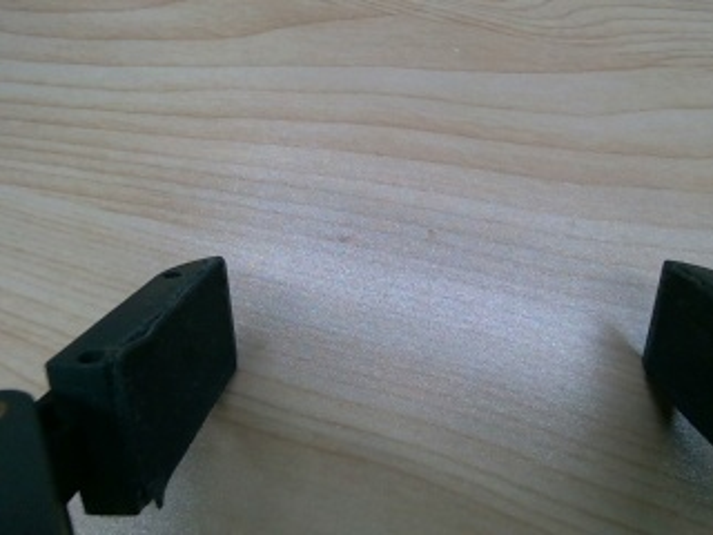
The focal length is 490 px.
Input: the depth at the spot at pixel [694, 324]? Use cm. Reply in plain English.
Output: The depth of the spot at pixel [694, 324] is 7.3 centimeters.
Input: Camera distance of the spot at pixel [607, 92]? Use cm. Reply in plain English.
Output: The camera depth at the spot at pixel [607, 92] is 12.8 centimeters.
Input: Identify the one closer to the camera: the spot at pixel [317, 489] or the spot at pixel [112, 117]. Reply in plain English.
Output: In this photo, of the spot at pixel [317, 489] and the spot at pixel [112, 117], the one closer to the camera is the spot at pixel [317, 489].
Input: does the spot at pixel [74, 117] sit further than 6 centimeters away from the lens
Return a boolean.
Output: True
